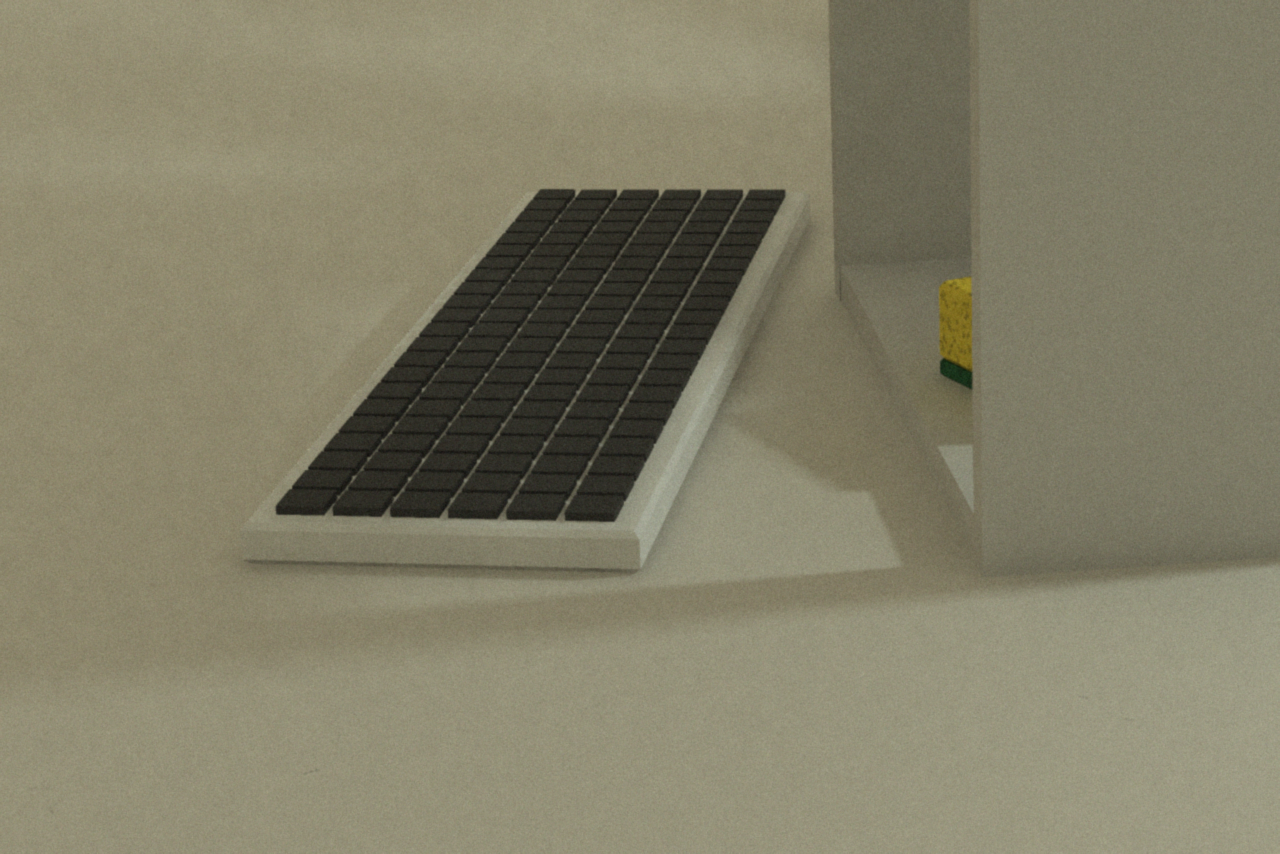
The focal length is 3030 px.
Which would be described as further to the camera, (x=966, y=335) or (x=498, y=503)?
(x=966, y=335)

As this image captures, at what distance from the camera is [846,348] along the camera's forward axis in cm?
116.8

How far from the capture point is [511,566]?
95.6 cm

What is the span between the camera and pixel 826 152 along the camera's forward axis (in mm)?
1477

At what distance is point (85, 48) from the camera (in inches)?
71.30

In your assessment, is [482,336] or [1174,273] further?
[482,336]

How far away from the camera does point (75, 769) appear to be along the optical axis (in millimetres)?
828

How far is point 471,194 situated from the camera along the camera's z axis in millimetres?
1427

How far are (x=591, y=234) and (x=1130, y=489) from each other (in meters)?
0.404

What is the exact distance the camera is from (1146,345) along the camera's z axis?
915mm

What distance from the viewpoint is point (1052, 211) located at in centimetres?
89.9

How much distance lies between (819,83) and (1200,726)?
0.850 meters

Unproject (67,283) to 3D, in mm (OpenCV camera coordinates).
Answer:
(-247, -62, 1307)

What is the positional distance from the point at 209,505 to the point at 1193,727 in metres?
0.365

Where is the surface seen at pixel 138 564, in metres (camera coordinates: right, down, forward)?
(-0.162, 0.044, 0.977)

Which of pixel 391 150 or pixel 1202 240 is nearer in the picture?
pixel 1202 240

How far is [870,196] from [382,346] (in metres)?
0.205
